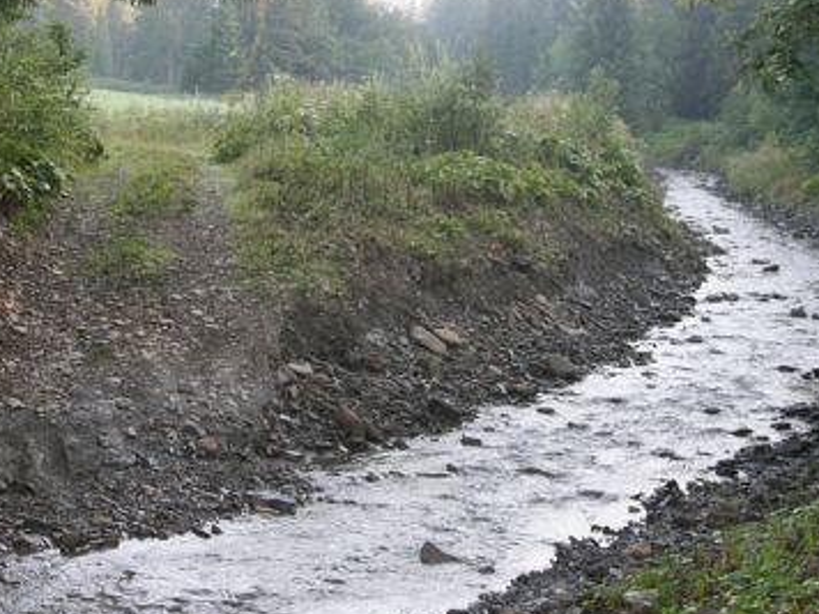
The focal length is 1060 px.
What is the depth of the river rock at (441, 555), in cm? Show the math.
Edges: (423, 542), (461, 562)
Physical size ≈ 31.2 cm
Size in the image = √((461 - 423)² + (562 - 542)²) = 43 px
Distance from the camera = focal length × physical size / size in the image = 1060 × 31.2 / 43 = 769.1 cm
